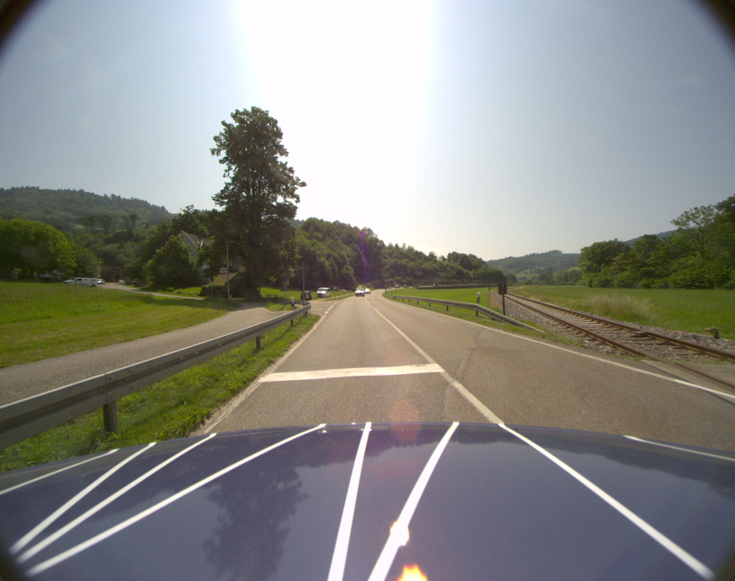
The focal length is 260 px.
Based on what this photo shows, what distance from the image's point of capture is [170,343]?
776 cm

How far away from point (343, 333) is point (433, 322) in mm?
4613

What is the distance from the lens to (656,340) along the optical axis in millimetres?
7518

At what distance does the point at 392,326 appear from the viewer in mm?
11029

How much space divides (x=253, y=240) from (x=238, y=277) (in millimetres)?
6082

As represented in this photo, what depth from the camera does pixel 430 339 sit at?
27.0ft

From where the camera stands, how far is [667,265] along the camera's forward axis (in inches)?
2332

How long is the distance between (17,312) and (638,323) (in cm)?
2694

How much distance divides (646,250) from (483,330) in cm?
8703

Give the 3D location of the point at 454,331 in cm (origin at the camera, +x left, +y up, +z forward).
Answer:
(-315, -140, 953)

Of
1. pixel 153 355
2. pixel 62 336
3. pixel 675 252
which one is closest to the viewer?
pixel 153 355

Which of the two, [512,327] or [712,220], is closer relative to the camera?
[512,327]

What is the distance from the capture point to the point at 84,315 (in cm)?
1162

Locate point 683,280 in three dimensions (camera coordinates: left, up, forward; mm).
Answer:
(-60855, 2513, 49926)

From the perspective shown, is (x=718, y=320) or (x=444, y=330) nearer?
(x=444, y=330)

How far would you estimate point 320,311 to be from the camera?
20178 millimetres

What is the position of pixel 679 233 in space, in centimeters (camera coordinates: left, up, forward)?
(-6031, 1161, 5017)

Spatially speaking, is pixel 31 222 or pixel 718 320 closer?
pixel 718 320

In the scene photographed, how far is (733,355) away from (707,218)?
229 feet

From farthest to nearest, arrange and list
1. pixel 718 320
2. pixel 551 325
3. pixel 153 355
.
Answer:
pixel 718 320
pixel 551 325
pixel 153 355

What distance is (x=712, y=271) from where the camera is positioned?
45.5 m

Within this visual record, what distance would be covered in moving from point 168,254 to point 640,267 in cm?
11558

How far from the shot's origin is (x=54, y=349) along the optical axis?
649 centimetres
